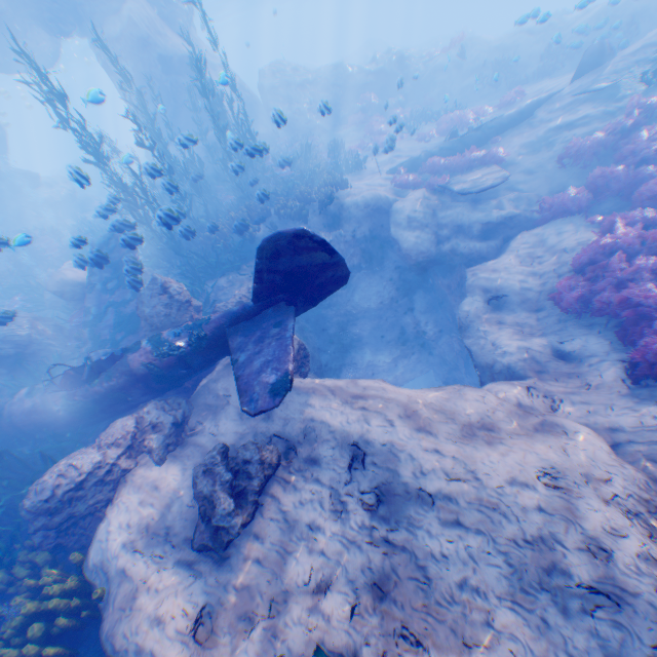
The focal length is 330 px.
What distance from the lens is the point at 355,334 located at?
15914 mm

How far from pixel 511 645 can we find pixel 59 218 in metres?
35.1

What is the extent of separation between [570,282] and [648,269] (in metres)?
1.43

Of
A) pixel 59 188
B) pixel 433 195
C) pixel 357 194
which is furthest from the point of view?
pixel 59 188

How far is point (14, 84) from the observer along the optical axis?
160 feet

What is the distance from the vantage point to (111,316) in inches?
420

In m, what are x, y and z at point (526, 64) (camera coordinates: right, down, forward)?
(13.06, -17.46, 21.70)

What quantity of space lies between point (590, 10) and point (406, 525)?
3060 cm

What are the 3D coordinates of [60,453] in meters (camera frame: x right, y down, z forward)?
(-6.38, 2.97, 7.81)

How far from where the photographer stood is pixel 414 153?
61.3 ft

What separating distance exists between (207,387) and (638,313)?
9.59 m

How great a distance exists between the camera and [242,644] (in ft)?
14.0

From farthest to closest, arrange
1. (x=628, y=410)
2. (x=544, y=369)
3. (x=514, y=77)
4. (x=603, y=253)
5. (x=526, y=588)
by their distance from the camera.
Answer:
(x=514, y=77), (x=603, y=253), (x=544, y=369), (x=628, y=410), (x=526, y=588)

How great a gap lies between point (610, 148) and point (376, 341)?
1125 centimetres

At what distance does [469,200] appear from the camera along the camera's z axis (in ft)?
44.9

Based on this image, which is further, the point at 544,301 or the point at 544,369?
the point at 544,301

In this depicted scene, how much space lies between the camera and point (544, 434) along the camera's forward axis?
5164 mm

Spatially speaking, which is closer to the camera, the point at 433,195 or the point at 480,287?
the point at 480,287

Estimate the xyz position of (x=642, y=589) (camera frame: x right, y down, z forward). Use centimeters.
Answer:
(326, 272, 341)

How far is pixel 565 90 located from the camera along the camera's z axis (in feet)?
48.2

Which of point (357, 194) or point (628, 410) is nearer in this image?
point (628, 410)

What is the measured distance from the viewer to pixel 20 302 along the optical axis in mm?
15438

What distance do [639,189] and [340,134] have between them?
61.6 feet
